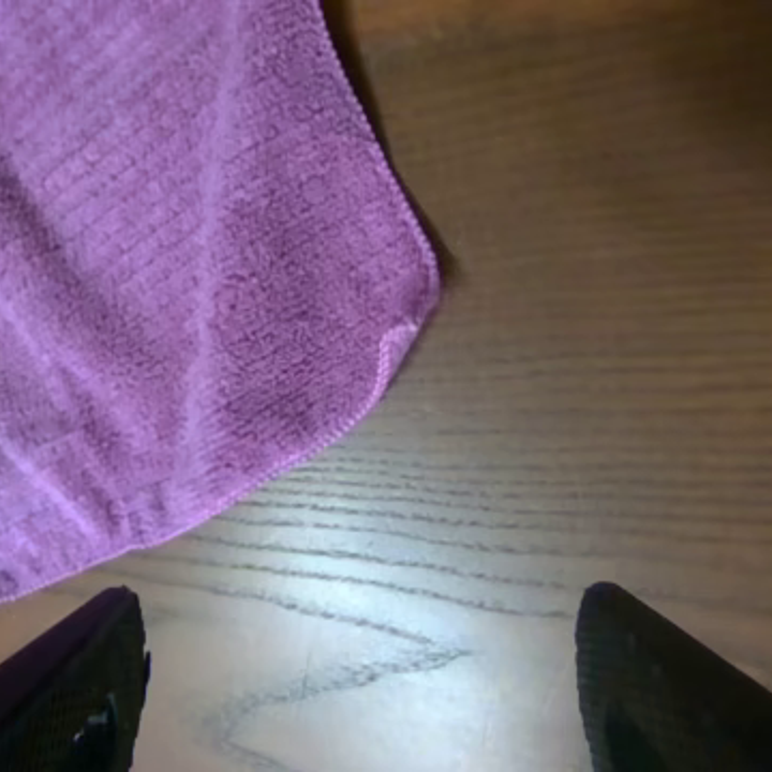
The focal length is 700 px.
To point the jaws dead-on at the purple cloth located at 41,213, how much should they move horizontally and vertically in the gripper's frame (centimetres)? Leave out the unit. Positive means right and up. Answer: -11.0, 2.5
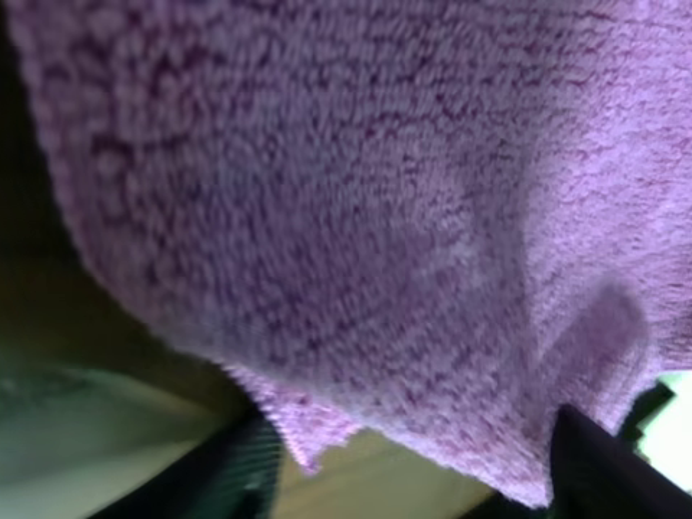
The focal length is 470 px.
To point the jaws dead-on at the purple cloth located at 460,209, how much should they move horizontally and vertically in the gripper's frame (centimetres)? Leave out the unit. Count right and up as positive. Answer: 1.1, 4.1
